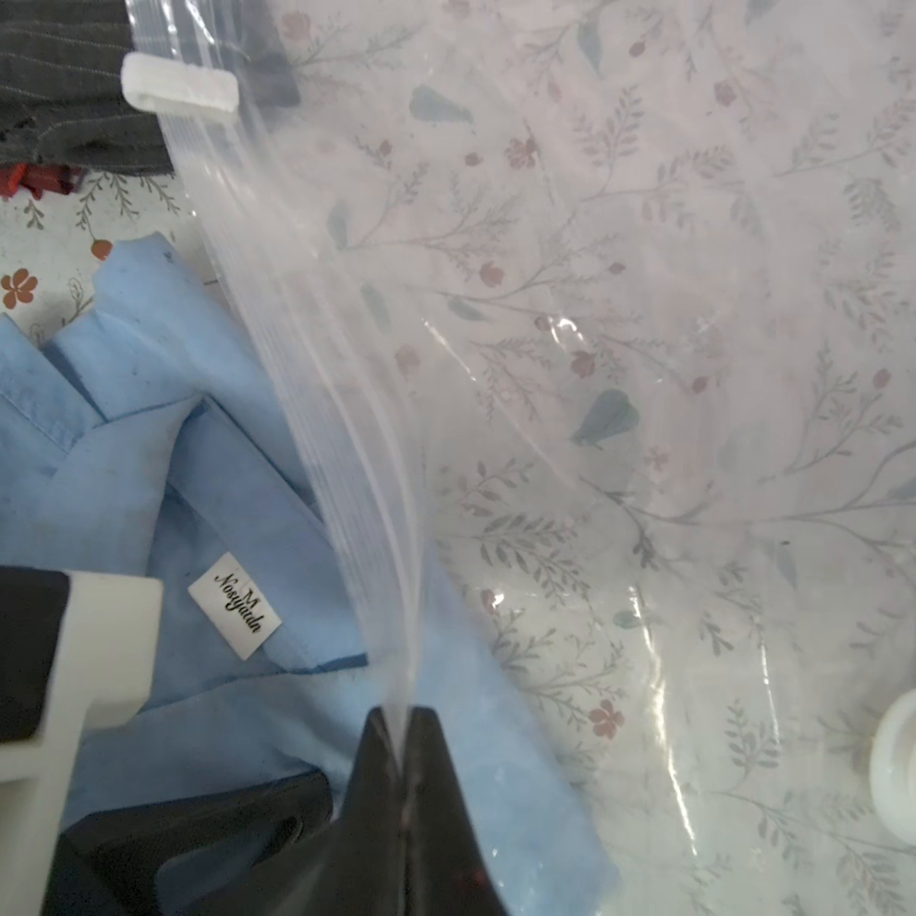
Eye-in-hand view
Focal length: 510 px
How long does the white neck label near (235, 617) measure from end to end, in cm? about 3.0 centimetres
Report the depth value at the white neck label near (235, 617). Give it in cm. about 17.1 centimetres
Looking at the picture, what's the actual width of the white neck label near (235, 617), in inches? about 0.7 inches
